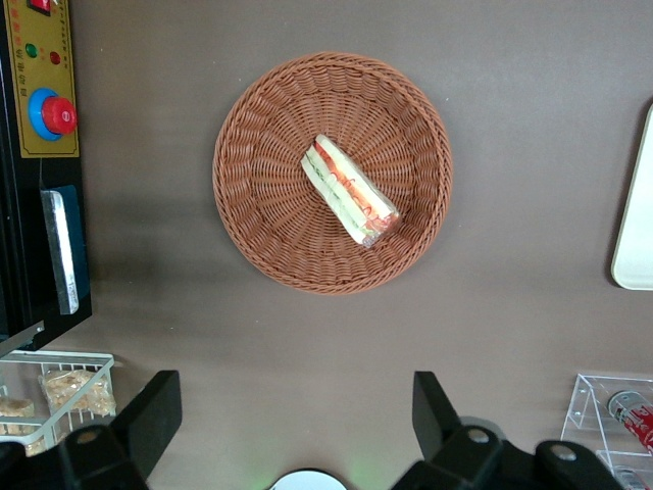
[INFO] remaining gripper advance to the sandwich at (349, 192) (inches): 12
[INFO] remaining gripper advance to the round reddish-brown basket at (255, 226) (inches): 15
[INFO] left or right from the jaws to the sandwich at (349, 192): right
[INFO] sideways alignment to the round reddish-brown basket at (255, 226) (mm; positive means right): -85
